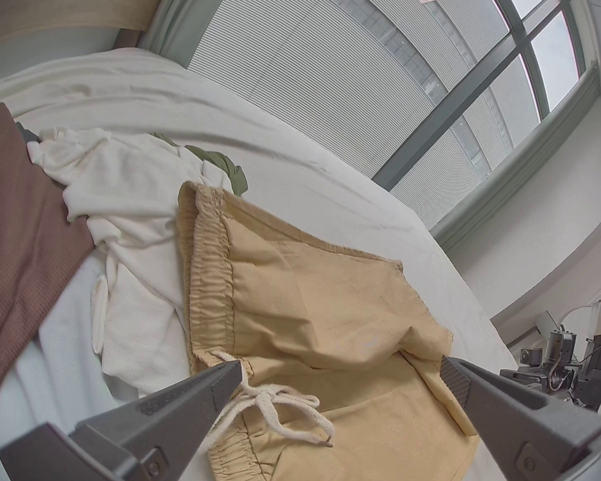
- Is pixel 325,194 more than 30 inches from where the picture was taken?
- no
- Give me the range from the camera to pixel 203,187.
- around 16.9 centimeters
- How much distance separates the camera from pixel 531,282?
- around 110.2 centimeters
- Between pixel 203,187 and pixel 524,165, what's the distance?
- around 224.4 centimeters
